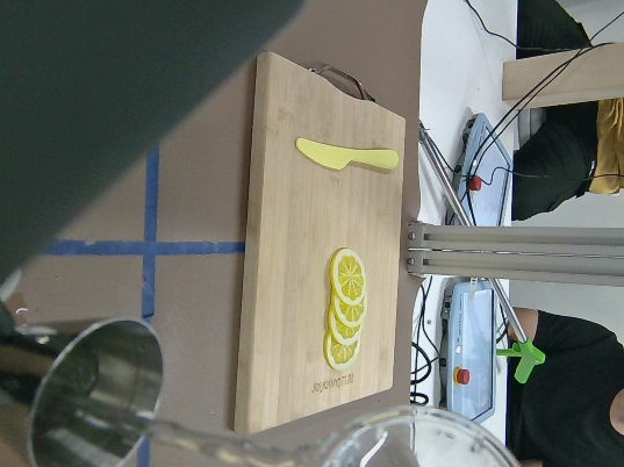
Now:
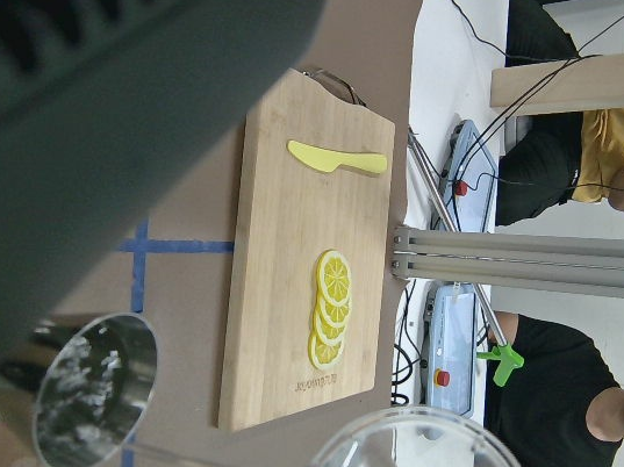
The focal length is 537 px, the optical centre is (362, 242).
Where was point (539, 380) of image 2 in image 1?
[561, 376]
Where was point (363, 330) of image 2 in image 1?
[379, 329]
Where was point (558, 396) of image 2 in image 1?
[581, 392]
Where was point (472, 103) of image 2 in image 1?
[483, 97]
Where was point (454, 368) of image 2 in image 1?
[474, 366]
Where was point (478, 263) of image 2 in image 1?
[494, 257]
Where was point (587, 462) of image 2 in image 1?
[612, 458]
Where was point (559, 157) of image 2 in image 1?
[574, 148]
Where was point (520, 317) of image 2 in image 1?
[539, 313]
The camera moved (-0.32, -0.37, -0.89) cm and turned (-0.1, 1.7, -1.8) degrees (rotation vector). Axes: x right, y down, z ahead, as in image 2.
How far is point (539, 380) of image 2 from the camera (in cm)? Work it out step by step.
Match in image 1: (561, 376)
Lens distortion: small
Without the rotation = (561, 376) rotated by (0.1, -1.7, 1.8) degrees = (539, 379)
Disparity in y = 379 - 380 = -1 px, too small to triangulate
Depth ~ 147.5 cm
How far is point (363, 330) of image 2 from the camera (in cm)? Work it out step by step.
Match in image 1: (379, 329)
Lens distortion: small
Without the rotation = (379, 329) rotated by (0.1, -1.7, 1.8) degrees = (360, 328)
Disparity in x = 360 - 363 = -3 px, too small to triangulate
Depth ~ 63.0 cm
